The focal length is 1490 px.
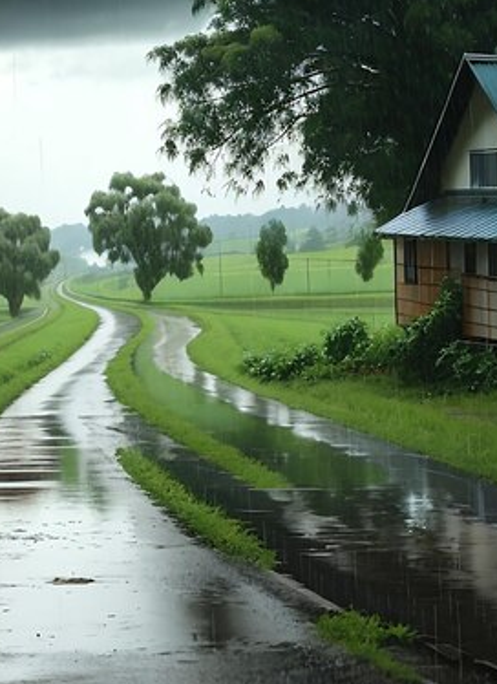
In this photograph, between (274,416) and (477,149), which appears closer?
(274,416)

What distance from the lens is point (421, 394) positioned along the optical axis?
3159cm

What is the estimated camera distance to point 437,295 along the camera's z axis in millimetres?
37226

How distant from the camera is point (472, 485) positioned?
18.4m

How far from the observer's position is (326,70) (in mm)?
43412

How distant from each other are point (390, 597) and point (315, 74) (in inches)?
1291

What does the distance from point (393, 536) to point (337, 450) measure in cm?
736

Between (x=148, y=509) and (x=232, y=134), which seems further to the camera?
(x=232, y=134)

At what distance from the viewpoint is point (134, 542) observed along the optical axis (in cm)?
1509

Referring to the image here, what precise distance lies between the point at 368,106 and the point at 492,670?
34.8 meters

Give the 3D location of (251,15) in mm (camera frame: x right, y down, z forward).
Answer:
(77, -9144, 41728)

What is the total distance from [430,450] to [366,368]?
15.3 m

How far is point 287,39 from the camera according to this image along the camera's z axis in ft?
135

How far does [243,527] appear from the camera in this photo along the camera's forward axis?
1572 cm

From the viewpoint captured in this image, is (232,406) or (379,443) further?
(232,406)

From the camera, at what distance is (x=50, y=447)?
77.2 feet

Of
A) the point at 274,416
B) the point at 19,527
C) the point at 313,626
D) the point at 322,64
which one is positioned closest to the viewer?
the point at 313,626

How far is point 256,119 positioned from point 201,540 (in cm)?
3033

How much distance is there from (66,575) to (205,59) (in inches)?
1221

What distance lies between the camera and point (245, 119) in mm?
44243

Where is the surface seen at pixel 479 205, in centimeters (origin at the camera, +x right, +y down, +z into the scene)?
(536, -315, 3456)

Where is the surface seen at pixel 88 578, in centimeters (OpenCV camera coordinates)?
(-142, 211, 1327)

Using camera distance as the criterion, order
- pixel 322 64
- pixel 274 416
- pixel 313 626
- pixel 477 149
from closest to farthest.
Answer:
pixel 313 626 < pixel 274 416 < pixel 477 149 < pixel 322 64
